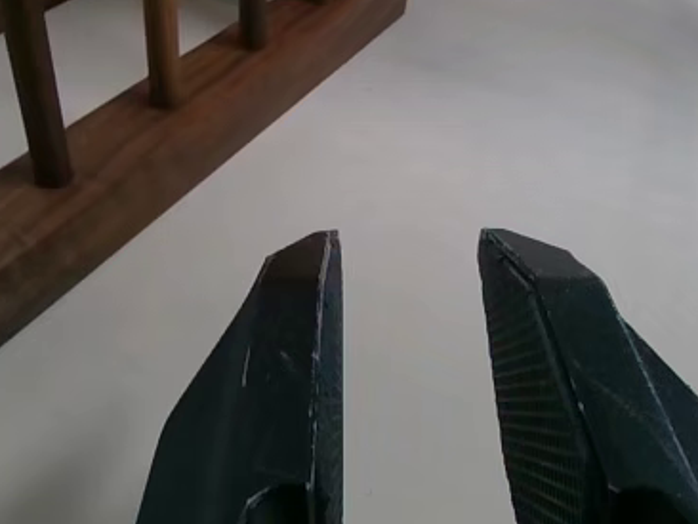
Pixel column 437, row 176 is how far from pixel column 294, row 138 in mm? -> Around 41 mm.
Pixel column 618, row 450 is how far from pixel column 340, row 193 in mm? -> Around 139 mm.
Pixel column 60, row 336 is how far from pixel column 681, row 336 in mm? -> Around 134 mm.
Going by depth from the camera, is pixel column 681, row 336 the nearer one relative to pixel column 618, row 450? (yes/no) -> No
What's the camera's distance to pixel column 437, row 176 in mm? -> Roughly 204 mm.
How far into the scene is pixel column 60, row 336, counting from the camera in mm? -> 154 mm.
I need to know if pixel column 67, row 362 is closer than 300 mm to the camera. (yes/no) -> Yes
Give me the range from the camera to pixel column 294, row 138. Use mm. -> Estimated at 210 mm.
